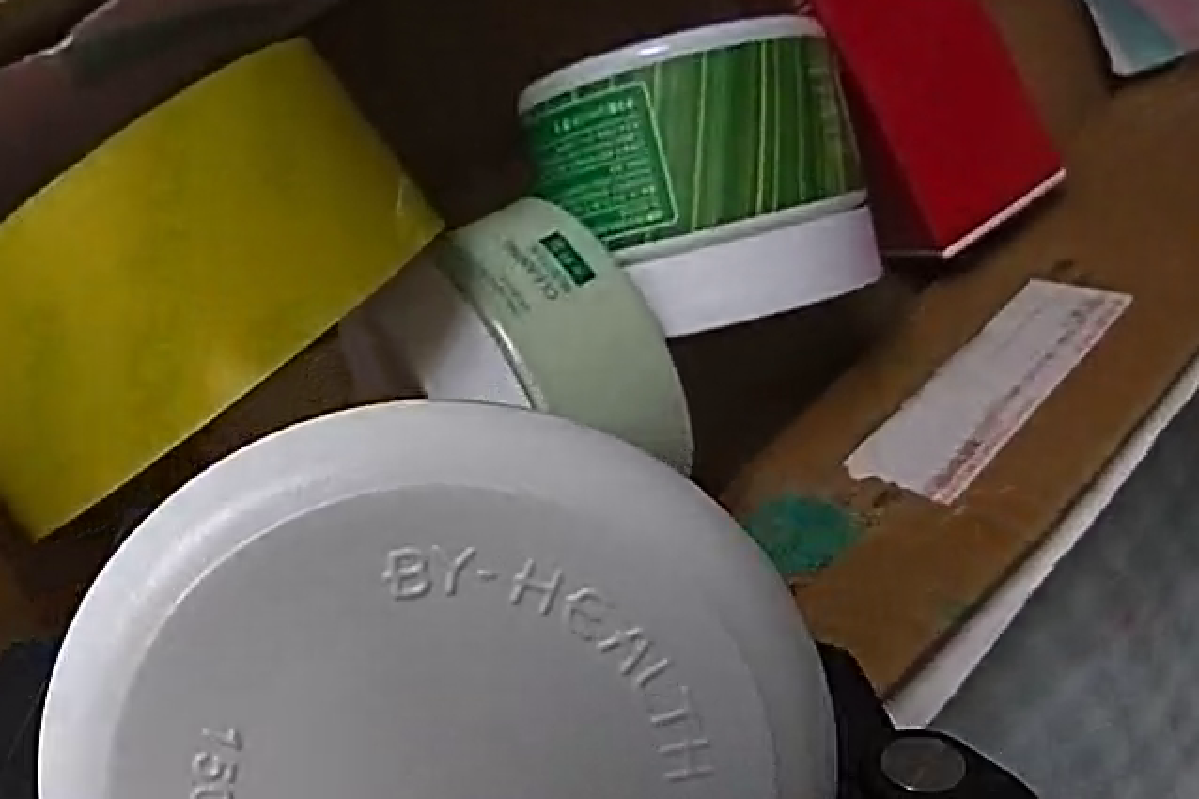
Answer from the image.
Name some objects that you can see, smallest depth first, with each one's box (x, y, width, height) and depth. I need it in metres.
green white round container: [340, 197, 353, 275]; 0.204 m
green white round container: [517, 17, 366, 321]; 0.211 m
white round cap: [618, 194, 265, 144]; 0.212 m

